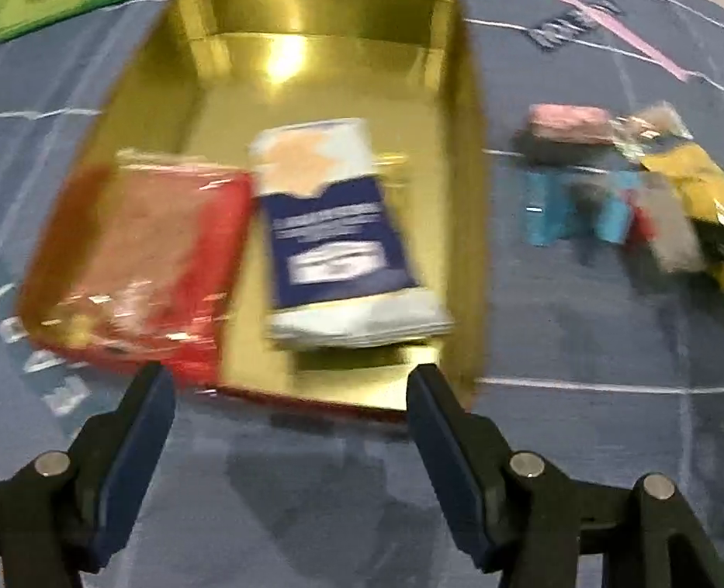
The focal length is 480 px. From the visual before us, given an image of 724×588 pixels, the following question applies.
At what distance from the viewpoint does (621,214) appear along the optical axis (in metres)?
0.208

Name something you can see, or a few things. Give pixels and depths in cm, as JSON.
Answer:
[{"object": "tin", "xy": [469, 142], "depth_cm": 21.1}]

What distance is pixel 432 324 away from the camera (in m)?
0.165

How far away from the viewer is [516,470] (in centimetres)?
7.9

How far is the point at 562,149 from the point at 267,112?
16.5 cm

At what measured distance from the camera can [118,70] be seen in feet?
0.861

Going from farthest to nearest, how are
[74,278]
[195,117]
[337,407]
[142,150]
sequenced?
[195,117]
[142,150]
[74,278]
[337,407]

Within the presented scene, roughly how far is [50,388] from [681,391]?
0.308 metres

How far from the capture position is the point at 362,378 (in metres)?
0.198

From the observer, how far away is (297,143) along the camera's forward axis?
0.213 meters

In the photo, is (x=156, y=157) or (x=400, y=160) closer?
(x=156, y=157)

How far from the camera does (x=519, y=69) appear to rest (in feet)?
0.914

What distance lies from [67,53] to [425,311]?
31.9 cm

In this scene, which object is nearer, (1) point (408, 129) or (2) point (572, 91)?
(1) point (408, 129)

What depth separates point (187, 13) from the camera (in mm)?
242

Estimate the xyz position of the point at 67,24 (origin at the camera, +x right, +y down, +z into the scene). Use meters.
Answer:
(-0.235, -0.219, 0.288)

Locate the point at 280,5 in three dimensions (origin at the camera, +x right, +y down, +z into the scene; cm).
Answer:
(-4.6, -17.8, 25.3)

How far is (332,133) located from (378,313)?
0.099 metres
